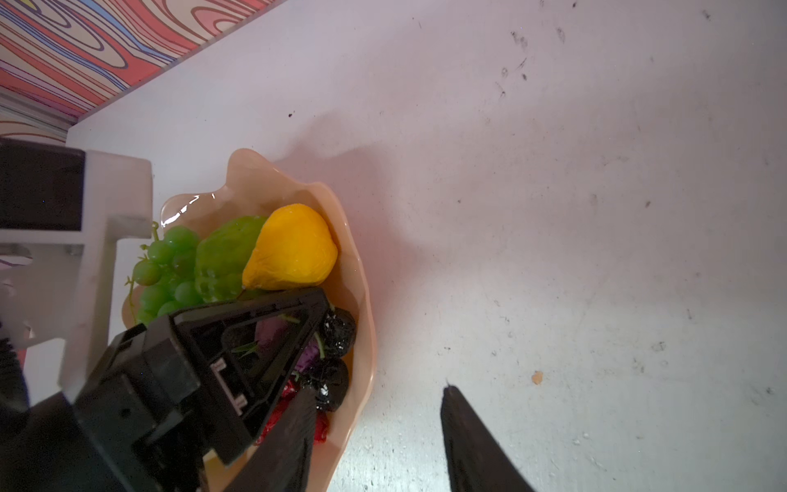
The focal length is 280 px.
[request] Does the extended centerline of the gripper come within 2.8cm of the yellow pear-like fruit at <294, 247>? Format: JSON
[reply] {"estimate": false}
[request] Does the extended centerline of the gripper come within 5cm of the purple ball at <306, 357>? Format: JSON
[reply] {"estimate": false}
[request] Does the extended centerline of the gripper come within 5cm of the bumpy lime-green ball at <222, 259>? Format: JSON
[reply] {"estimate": false}
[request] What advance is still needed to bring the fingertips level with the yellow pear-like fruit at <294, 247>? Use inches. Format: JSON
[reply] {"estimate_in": 3.4}
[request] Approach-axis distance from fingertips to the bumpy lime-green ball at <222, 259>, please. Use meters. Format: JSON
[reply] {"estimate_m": 0.109}
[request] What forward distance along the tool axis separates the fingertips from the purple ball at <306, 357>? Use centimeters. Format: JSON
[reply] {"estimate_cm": 6.7}
